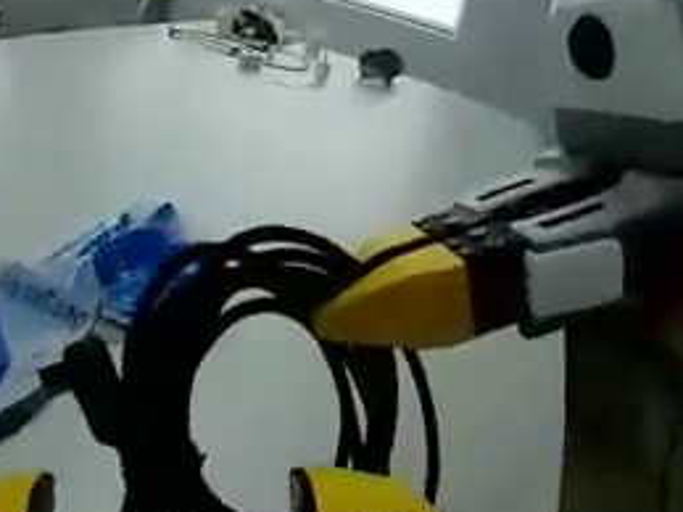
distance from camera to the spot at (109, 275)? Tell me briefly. Roughly 388 mm.
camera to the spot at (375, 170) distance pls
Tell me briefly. Maybe 830 mm.
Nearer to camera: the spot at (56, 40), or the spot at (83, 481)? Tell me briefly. Closer: the spot at (83, 481)
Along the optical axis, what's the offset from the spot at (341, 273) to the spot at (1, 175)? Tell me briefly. 320 mm farther.
